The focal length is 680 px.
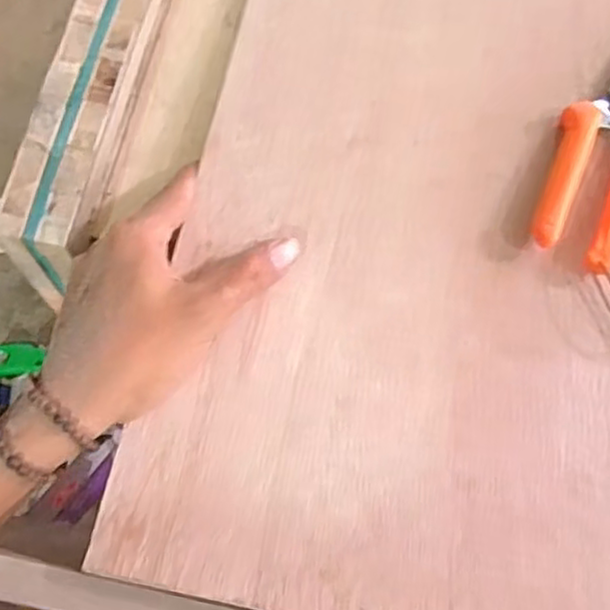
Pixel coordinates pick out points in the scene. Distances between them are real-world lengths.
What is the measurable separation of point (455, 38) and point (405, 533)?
296 millimetres

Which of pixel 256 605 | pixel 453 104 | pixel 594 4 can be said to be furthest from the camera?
pixel 594 4

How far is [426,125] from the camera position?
39.9cm

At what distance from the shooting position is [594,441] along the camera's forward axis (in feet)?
1.07

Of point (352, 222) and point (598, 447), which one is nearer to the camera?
point (598, 447)

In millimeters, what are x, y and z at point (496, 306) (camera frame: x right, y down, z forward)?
(98, 1, 355)

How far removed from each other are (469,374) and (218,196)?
0.526ft

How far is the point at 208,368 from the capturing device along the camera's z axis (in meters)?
0.33

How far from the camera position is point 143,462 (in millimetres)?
306

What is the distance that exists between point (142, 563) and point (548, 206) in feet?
0.88

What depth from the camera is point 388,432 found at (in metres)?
0.32

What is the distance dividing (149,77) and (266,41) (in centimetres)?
7.6

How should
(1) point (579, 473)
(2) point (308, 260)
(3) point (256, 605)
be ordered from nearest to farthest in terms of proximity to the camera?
(3) point (256, 605) → (1) point (579, 473) → (2) point (308, 260)

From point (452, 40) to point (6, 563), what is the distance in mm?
379

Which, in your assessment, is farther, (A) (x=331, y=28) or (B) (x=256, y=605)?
(A) (x=331, y=28)

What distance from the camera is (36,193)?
14.03 inches

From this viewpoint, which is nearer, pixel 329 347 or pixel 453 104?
pixel 329 347

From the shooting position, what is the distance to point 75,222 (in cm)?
35.7

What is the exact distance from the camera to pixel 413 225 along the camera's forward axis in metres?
0.37

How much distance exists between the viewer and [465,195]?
1.253ft

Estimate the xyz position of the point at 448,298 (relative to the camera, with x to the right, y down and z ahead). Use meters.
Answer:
(0.073, -0.003, 0.354)

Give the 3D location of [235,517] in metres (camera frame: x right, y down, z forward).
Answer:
(-0.031, 0.095, 0.301)

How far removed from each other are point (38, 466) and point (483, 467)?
7.88 inches
